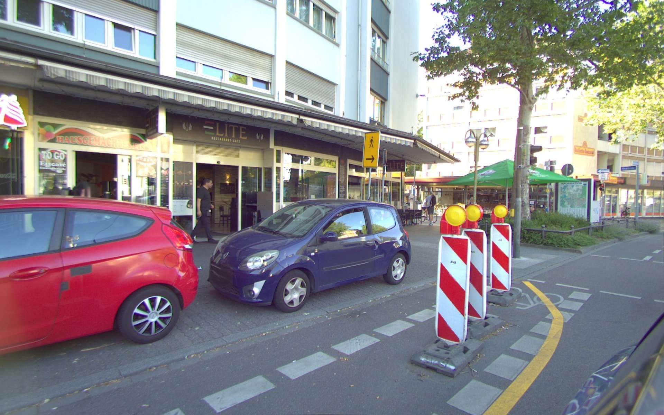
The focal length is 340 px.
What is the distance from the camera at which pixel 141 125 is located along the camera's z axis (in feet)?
28.1

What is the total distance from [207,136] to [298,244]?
6.29m

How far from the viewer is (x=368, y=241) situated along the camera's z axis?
5.59 m

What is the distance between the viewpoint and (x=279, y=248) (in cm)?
458

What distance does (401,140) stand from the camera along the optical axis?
12216 millimetres

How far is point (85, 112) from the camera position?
25.7ft

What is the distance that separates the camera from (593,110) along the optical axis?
26824 millimetres

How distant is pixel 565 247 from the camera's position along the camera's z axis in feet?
34.3

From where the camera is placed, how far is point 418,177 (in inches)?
1314

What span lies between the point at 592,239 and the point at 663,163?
37330 millimetres

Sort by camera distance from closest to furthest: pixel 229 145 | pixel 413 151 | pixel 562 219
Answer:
pixel 229 145
pixel 562 219
pixel 413 151

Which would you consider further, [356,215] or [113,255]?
[356,215]

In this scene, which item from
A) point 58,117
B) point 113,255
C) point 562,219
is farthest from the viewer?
point 562,219

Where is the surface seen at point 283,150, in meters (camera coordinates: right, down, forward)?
(-1.47, -1.70, 11.45)

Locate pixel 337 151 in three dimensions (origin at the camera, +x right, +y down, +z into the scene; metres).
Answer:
(0.40, -2.04, 13.89)

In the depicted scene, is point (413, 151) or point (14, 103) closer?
point (14, 103)

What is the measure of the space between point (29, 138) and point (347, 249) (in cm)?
712

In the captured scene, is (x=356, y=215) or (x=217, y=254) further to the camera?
(x=356, y=215)

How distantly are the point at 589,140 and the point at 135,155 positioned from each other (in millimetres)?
35535

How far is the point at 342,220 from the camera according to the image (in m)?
7.18

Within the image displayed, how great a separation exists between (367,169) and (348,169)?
3362 mm

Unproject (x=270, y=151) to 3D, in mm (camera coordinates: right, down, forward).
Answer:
(-1866, -1635, 11343)

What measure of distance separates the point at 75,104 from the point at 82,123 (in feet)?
1.32
